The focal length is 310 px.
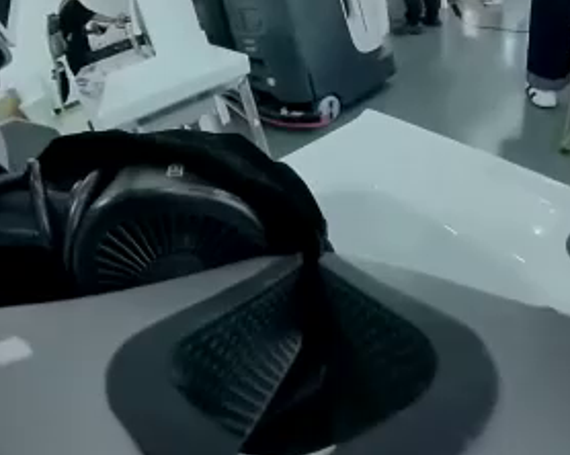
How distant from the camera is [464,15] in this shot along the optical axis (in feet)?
7.01

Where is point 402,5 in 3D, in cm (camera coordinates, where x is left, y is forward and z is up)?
(-105.6, 212.5, 189.0)

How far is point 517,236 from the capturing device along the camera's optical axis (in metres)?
0.25

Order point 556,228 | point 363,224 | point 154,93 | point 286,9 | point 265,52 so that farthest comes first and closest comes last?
1. point 265,52
2. point 286,9
3. point 154,93
4. point 363,224
5. point 556,228

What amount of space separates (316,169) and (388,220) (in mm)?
122

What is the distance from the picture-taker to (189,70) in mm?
915

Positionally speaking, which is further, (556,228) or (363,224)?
(363,224)

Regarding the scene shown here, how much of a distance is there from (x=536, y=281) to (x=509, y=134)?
43.16 inches

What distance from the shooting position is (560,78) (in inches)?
36.56

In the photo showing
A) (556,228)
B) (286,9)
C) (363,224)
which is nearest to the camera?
(556,228)

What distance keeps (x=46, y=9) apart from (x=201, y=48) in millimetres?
3657

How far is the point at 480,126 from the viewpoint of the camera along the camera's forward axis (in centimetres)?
109.3

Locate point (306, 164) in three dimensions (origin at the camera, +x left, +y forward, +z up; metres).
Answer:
(-0.029, 0.426, 0.084)

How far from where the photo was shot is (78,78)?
1.50m

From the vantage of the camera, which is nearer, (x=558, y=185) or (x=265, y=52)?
(x=558, y=185)

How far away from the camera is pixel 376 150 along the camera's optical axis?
0.40 m

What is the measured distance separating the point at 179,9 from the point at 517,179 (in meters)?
1.62

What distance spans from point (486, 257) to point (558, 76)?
4.310ft

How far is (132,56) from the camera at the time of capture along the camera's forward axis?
164.5 centimetres

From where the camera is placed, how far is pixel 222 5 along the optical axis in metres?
1.42

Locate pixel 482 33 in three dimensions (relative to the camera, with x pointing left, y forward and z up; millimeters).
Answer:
(-1508, 1734, 1336)

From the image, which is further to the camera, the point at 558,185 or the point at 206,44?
the point at 206,44

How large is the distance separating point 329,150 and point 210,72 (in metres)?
0.63
